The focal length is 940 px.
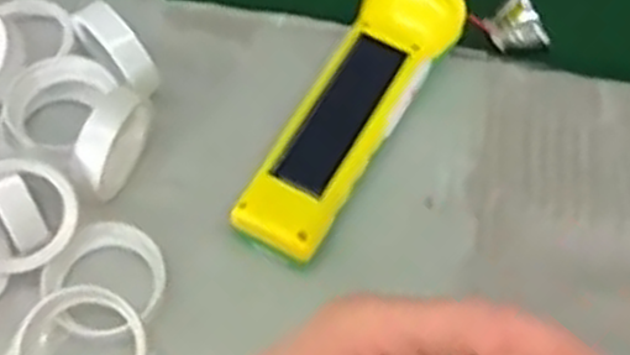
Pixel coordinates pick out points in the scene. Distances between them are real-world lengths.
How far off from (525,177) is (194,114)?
0.170 meters

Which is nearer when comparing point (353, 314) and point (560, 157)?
point (353, 314)

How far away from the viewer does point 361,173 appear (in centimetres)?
44.9

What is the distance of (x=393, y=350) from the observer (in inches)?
10.84

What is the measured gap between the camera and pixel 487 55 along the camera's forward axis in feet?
1.658

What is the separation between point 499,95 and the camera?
0.487m

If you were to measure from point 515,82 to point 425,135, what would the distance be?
0.209 ft

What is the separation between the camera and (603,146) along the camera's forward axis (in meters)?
0.474

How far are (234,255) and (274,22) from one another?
14.0 centimetres

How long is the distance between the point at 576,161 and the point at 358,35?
0.415 ft

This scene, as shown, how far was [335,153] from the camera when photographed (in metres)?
0.435

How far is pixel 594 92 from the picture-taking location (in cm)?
49.3

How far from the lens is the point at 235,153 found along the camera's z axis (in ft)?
1.525

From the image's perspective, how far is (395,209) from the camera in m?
0.450

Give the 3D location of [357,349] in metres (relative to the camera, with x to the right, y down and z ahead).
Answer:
(0.013, 0.050, 0.276)

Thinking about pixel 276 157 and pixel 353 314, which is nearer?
pixel 353 314

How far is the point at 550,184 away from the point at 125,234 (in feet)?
0.675

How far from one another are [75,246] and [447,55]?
0.212 meters

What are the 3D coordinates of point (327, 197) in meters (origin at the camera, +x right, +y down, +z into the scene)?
(0.006, 0.009, 0.429)

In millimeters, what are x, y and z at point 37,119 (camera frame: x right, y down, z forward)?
(-140, -29, 480)
